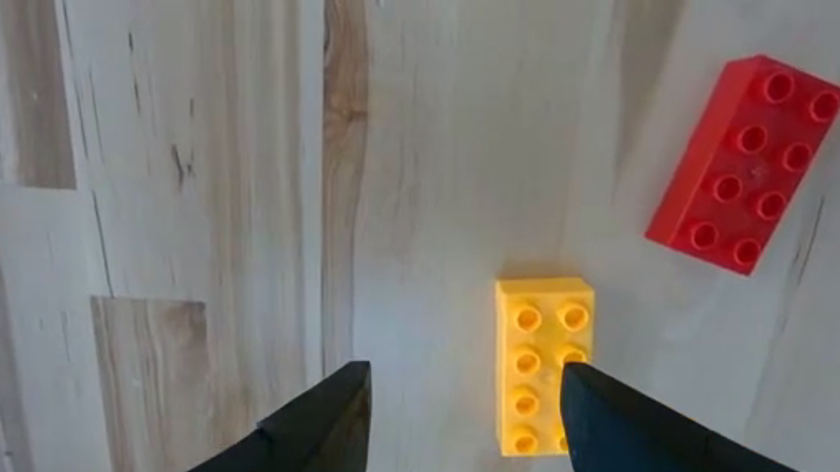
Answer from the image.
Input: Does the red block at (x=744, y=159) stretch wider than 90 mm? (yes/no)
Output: no
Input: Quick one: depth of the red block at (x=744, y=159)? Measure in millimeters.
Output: 168 mm
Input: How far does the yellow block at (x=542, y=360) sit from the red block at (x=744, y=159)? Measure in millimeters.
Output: 91 mm
